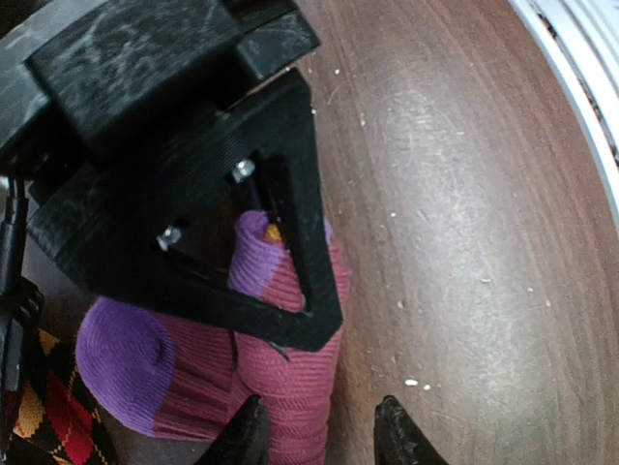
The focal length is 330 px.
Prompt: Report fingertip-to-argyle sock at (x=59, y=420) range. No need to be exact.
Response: Approximately 13 cm.

